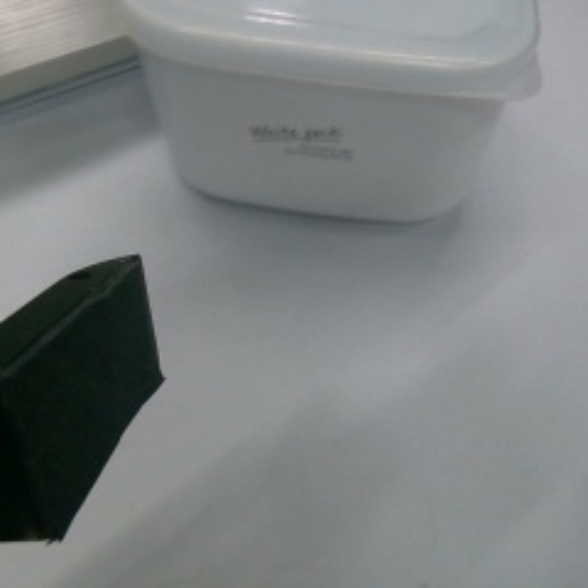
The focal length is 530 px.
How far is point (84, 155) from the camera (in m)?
0.187
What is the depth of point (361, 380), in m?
0.145
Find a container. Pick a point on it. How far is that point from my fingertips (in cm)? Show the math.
Where the fingertips would meet: pixel (400, 303), depth ~ 11.2 cm
Container: pixel (329, 99), depth ~ 13.6 cm
Ahead = object depth - fingertip depth = 13.6 - 11.2 = 2.4 cm
Right of the fingertips ~ -1.6 cm
Down from the fingertips ~ -5.2 cm
Total distance = sqrt(ahead**2 + right**2 + down**2) = sqrt(2.4**2 + (-1.6)**2 + (-5.2)**2) = 5.9 cm
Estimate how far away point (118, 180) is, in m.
0.182
